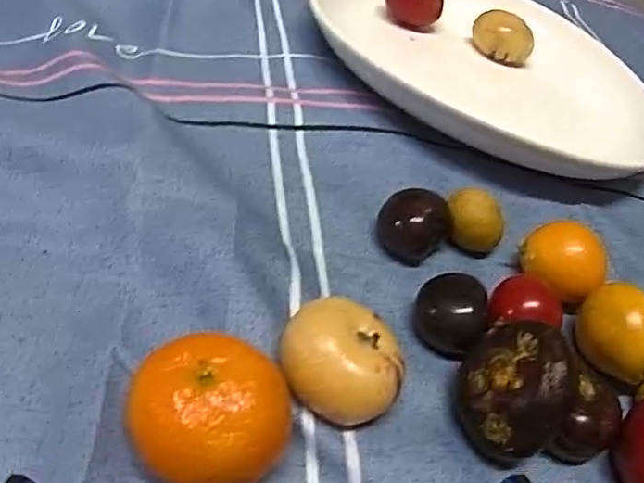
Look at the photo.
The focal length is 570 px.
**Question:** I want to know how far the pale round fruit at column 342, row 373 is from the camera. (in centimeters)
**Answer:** About 16.5 centimeters.

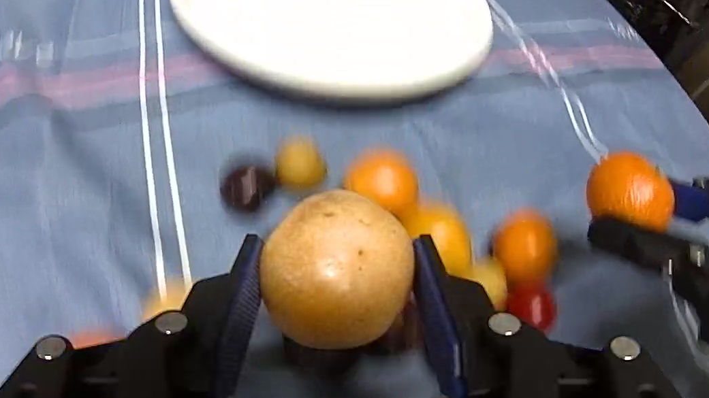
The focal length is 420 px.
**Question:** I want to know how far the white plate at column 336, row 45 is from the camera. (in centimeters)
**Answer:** About 30.1 centimeters.

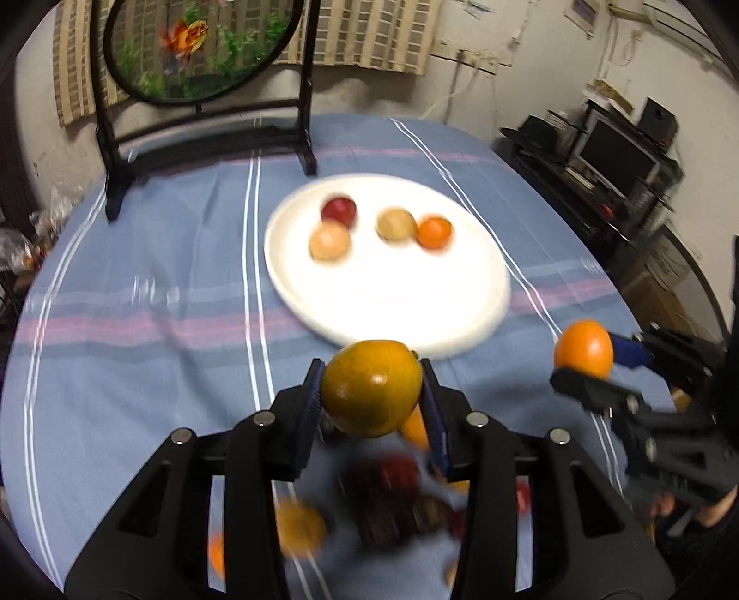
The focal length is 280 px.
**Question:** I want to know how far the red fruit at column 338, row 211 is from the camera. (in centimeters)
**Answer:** About 29.1 centimeters.

